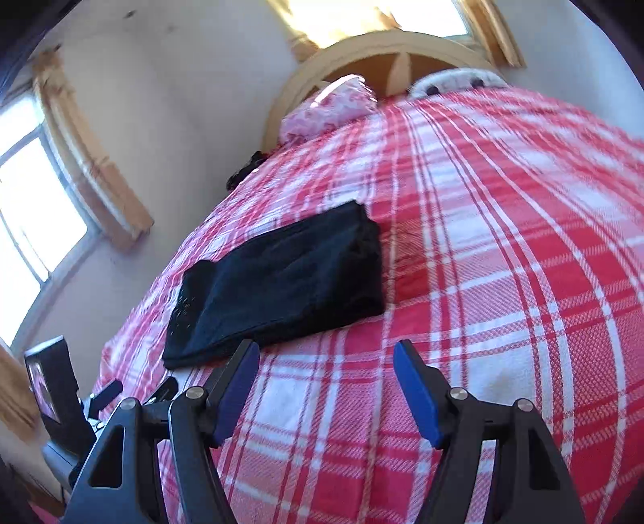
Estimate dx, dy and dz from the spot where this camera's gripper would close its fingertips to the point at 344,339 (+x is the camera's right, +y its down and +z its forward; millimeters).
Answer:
(15, 14, 69)

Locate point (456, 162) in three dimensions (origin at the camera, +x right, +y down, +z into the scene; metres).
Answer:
(0.215, -0.187, 0.328)

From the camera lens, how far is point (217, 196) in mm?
1821

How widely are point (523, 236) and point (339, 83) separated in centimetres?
130.8

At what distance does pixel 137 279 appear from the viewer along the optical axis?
117.8cm

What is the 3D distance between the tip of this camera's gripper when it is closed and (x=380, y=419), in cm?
6.4

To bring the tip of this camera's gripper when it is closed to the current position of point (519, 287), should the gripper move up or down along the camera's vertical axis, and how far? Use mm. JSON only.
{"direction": "up", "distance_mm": 30}

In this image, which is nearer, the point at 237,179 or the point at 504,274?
the point at 504,274

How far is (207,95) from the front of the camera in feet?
4.682

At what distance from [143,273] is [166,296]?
1086 millimetres

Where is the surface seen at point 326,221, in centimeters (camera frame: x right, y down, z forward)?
(0.2, -6.1, 26.5)

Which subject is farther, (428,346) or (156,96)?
(156,96)

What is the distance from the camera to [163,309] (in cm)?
42.1

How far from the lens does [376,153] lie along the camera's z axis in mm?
513

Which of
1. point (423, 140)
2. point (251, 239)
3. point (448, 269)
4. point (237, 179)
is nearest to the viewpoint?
point (448, 269)

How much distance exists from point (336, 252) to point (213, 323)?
6.32 inches

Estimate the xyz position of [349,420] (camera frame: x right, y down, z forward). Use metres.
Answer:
(0.017, 0.096, 0.146)

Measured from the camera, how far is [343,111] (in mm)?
993

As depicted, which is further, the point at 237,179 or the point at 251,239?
the point at 237,179

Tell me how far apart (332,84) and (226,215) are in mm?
990

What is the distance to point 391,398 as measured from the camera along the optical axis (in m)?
0.141

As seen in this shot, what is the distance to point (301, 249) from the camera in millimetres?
260

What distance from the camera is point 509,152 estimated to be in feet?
0.926

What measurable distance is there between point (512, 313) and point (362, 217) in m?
0.169

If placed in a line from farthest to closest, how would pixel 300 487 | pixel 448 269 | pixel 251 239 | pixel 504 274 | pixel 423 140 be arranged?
pixel 423 140 → pixel 251 239 → pixel 448 269 → pixel 504 274 → pixel 300 487

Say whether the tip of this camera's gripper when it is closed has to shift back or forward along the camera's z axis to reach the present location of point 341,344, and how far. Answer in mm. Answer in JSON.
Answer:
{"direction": "forward", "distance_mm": 67}

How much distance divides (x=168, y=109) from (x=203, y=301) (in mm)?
2118
